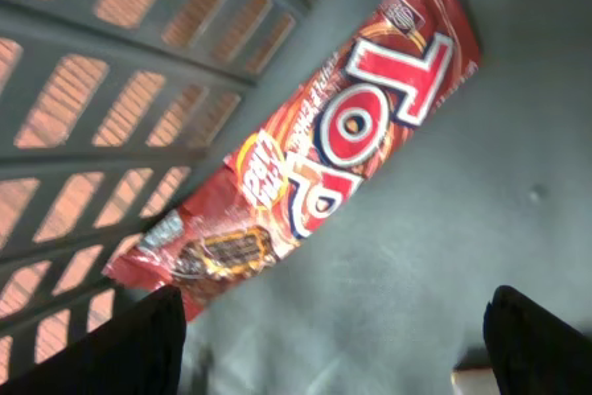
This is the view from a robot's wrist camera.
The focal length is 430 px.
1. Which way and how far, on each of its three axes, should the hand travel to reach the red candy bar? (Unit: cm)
0 cm left, 1 cm up, 8 cm forward
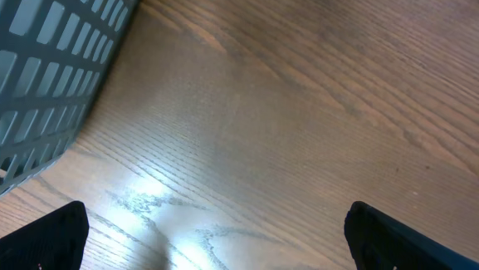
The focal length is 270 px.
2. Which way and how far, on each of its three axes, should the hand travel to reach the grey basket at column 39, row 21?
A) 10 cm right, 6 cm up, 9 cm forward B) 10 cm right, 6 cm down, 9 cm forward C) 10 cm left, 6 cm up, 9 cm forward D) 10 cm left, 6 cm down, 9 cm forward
C
